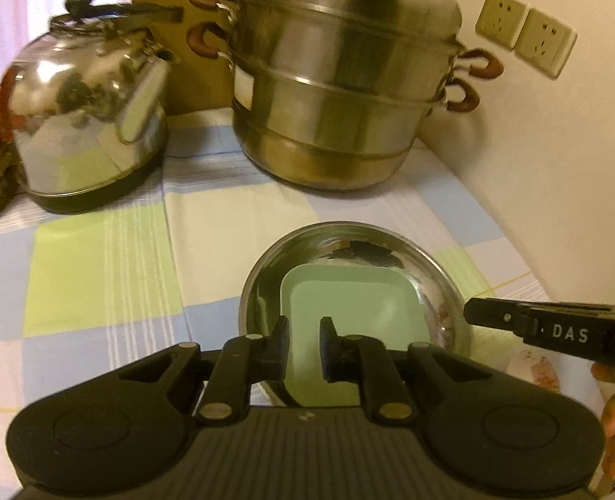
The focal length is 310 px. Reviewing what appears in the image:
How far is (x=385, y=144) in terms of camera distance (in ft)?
1.084

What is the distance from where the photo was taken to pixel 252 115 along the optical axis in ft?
1.058

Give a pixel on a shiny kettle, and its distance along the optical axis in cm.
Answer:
(88, 127), 23.8 cm

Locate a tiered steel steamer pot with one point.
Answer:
(338, 110)

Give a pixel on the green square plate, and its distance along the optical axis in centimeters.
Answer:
(355, 312), 28.3 centimeters

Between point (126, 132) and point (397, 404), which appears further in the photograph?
point (126, 132)

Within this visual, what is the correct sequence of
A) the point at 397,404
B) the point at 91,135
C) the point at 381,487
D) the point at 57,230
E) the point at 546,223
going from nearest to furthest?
the point at 381,487
the point at 397,404
the point at 91,135
the point at 57,230
the point at 546,223

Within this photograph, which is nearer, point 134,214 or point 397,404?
point 397,404

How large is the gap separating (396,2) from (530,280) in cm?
40.7

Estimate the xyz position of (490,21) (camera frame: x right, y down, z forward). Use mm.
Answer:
(298, -371, 325)

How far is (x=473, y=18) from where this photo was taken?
35.5cm

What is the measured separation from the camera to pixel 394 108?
29.3 centimetres

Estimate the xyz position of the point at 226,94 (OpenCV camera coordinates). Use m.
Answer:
(-0.138, -0.264, 0.464)

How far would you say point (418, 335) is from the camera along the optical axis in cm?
27.2

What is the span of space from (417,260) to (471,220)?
0.627 feet

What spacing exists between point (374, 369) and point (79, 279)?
0.989ft

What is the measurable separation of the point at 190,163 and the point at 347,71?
0.775 feet

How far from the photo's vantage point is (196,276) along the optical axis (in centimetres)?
28.1

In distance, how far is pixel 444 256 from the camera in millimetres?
362

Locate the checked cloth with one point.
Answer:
[105,276]

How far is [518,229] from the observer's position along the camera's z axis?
0.408 metres

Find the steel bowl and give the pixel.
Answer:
[445,271]
